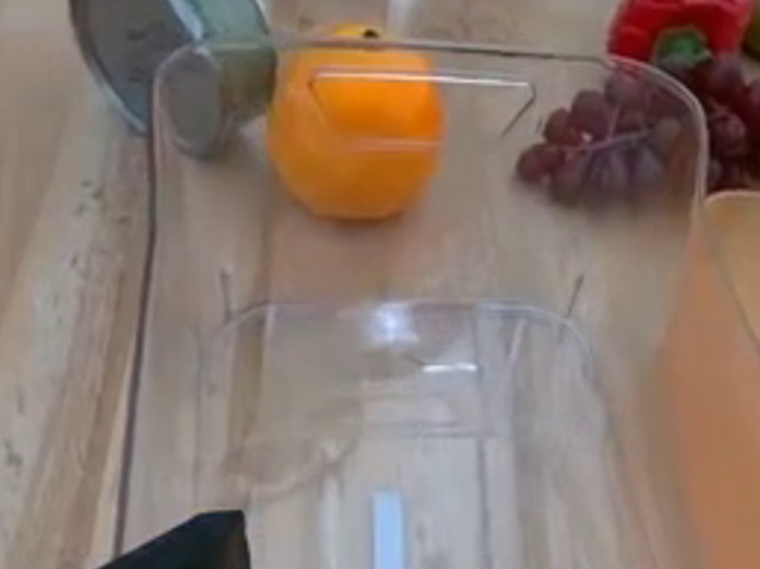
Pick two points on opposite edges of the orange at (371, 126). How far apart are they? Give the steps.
Physical span ≈ 6.8 cm
Edge pixels: (269, 109), (441, 138)
Span in the image = √((441 − 269)² + (138 − 109)²) = 174 px
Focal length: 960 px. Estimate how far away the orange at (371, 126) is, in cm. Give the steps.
Distance from the camera = focal length × physical span ÷ span in the image = 960 × 6.8 ÷ 174 = 37.5 cm
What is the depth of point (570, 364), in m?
0.362
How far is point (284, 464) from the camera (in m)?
0.316
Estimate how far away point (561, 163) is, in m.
0.418
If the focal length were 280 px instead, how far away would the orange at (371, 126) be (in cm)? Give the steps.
Distance from the camera = focal length × physical span ÷ span in the image = 280 × 6.8 ÷ 174 = 10.9 cm
